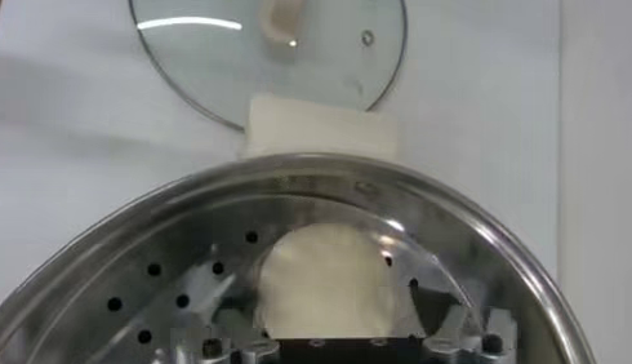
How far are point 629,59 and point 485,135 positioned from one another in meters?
0.169

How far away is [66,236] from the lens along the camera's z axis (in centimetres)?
34.6

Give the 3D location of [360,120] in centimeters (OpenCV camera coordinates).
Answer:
(2.3, -3.2, 22.4)

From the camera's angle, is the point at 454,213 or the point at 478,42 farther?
the point at 478,42

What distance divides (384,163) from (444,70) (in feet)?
1.097

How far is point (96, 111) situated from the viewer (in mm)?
371

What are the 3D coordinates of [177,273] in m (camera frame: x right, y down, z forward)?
(-0.074, 0.049, 0.225)

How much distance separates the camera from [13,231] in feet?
1.099

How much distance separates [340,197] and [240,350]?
0.114 meters

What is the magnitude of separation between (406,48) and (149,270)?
37.1 cm

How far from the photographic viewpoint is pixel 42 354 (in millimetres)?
194

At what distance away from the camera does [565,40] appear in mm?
549

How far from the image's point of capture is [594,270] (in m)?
0.451

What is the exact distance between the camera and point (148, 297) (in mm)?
218

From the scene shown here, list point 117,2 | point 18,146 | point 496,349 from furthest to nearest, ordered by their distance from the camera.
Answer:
point 117,2
point 18,146
point 496,349

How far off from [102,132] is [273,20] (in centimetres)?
18.2

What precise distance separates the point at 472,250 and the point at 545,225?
0.324 metres

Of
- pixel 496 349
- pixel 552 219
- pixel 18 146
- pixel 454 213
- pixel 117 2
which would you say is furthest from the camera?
pixel 552 219

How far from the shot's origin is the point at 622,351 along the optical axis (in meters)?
0.406

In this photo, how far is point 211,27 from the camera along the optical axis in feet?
1.360

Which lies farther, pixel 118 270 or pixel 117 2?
pixel 117 2

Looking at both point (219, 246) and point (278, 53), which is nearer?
point (219, 246)

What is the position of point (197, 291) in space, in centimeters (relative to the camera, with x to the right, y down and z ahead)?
(-6.5, 5.9, 22.8)
